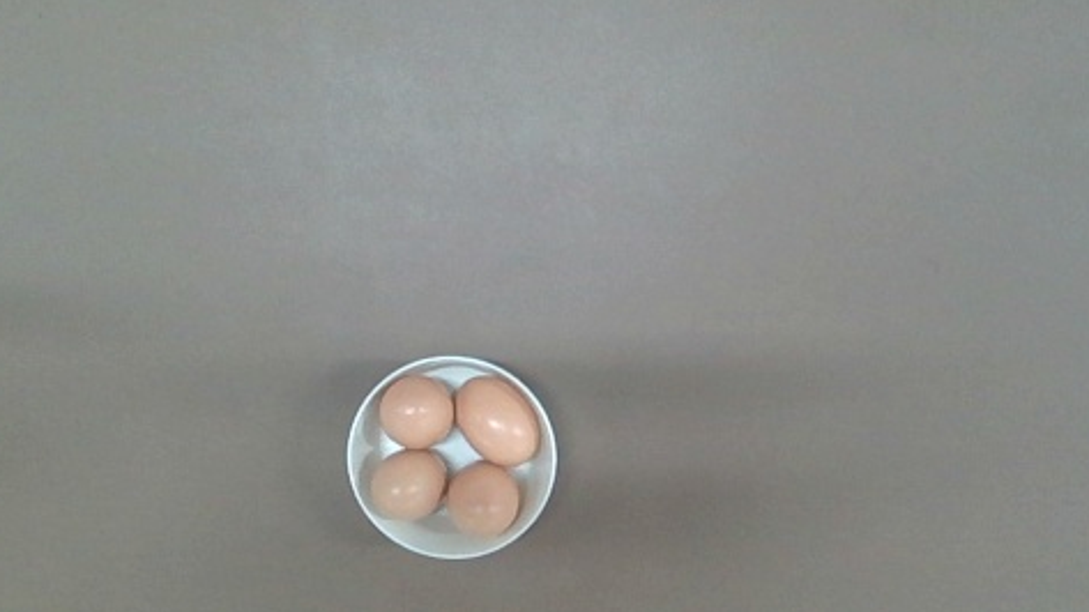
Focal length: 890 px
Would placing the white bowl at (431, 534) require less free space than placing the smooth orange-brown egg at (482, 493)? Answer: no
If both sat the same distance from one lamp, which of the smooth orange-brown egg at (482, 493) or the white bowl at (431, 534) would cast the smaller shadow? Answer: the smooth orange-brown egg
